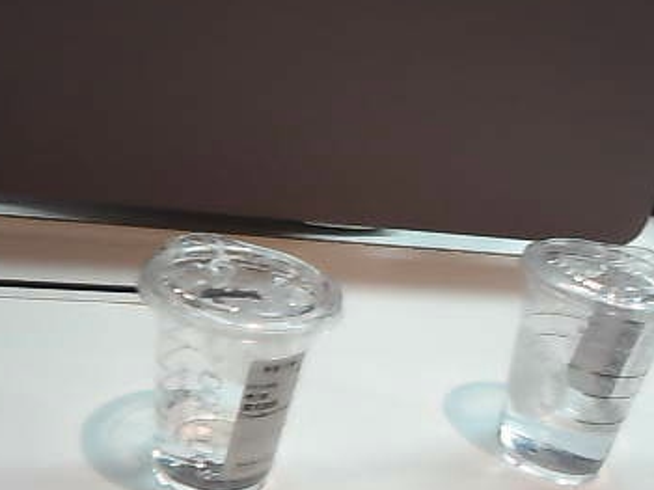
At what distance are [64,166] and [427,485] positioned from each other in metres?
0.39

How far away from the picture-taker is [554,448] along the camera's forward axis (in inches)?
19.30

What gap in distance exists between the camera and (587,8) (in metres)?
0.74

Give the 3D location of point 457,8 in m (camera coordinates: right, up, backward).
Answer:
(0.109, 0.198, -0.709)

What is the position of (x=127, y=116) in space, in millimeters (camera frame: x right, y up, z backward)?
(-158, 102, -678)

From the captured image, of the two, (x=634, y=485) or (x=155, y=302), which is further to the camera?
(x=634, y=485)

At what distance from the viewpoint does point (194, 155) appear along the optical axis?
70.8 centimetres

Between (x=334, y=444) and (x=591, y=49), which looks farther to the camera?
(x=591, y=49)

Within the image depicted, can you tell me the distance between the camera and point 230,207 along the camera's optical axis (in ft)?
2.42

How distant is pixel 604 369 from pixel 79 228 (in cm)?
45.4

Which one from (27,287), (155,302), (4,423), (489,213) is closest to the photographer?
(155,302)

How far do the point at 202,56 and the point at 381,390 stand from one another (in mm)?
301

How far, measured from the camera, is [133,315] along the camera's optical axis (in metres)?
0.59

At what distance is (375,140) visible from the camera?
0.75m

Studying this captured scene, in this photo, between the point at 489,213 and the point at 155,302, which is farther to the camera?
the point at 489,213

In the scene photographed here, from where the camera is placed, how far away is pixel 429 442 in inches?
20.12

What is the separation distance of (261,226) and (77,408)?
1.216ft

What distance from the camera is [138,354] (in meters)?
0.54

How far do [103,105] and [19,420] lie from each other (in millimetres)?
296

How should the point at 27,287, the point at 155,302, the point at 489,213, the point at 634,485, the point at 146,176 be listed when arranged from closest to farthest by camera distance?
the point at 155,302 → the point at 634,485 → the point at 27,287 → the point at 146,176 → the point at 489,213

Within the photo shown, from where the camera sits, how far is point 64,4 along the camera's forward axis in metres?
0.63

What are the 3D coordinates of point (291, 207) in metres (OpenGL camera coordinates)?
(-0.032, 0.033, -0.755)

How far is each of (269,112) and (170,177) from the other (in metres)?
0.10
